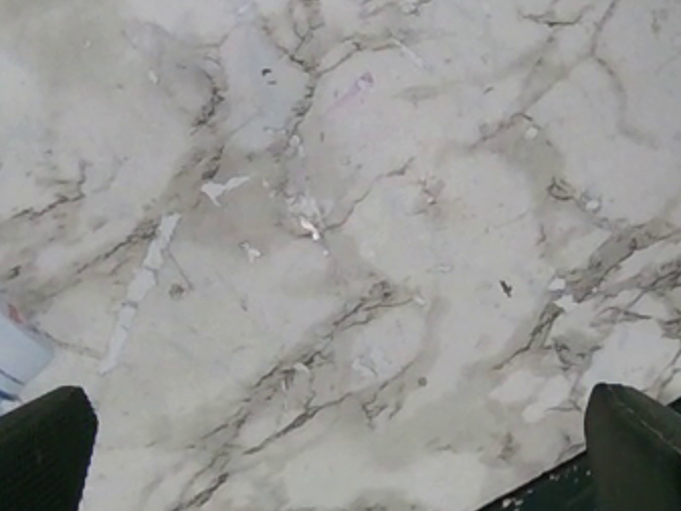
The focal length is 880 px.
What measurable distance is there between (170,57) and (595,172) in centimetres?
18.5

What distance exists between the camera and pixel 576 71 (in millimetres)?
363

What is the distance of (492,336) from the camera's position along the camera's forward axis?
37.1cm

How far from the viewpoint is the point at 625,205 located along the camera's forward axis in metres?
0.385

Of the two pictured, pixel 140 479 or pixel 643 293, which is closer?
pixel 140 479

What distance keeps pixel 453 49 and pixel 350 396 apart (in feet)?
0.468

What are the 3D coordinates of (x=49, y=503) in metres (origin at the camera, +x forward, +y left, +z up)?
(0.130, 0.043, -0.037)

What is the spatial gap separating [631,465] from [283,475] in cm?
24.0

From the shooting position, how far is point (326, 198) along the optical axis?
33.3cm

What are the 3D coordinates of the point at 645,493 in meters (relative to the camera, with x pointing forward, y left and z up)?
(0.116, -0.042, -0.032)

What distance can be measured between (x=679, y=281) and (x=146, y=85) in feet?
0.843

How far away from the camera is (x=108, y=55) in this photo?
0.970 ft

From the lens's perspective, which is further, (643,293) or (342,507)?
(643,293)

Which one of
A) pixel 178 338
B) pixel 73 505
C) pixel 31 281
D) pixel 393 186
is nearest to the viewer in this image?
pixel 73 505

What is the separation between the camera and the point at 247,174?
0.320 meters

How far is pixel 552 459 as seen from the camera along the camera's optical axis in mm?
395

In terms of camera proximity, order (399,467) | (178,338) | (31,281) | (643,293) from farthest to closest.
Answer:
(643,293) → (399,467) → (178,338) → (31,281)

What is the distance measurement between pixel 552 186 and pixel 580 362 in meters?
0.083

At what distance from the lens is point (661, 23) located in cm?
37.4

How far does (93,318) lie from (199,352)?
0.040m

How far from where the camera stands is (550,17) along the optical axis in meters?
0.354

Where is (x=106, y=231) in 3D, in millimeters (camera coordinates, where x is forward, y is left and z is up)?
(305, 80, 8)
